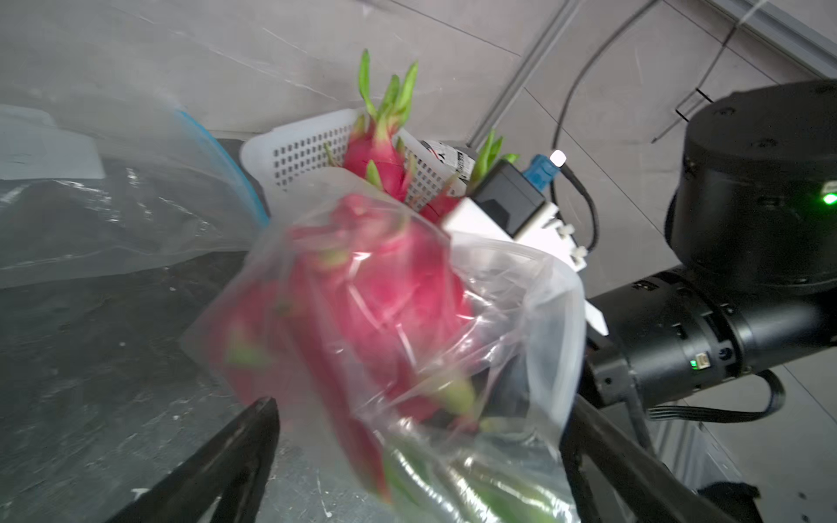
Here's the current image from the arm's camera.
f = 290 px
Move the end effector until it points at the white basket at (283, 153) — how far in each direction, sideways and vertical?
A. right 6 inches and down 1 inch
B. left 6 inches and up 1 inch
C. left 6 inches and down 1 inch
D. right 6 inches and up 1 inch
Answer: B. left 6 inches and up 1 inch
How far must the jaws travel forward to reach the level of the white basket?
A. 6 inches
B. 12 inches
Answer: B. 12 inches
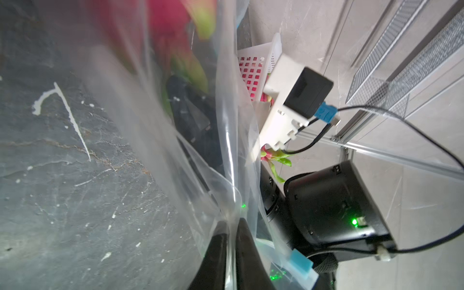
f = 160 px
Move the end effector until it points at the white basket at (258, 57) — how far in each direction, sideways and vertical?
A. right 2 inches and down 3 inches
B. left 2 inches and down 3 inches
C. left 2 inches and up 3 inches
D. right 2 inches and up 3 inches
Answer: D. right 2 inches and up 3 inches
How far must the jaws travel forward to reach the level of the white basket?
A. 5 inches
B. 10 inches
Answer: B. 10 inches
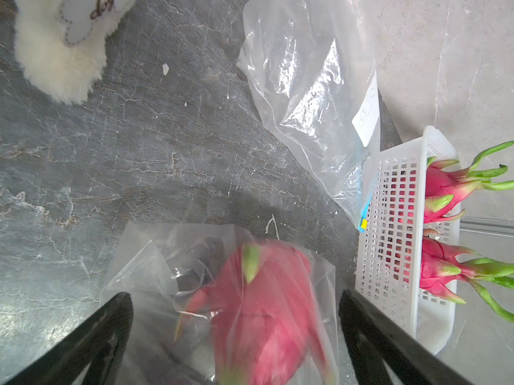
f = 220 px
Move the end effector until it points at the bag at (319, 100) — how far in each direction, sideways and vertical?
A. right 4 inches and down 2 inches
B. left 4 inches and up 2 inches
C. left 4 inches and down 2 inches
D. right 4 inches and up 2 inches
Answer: D. right 4 inches and up 2 inches
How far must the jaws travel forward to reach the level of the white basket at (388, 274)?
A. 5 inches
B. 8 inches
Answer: B. 8 inches
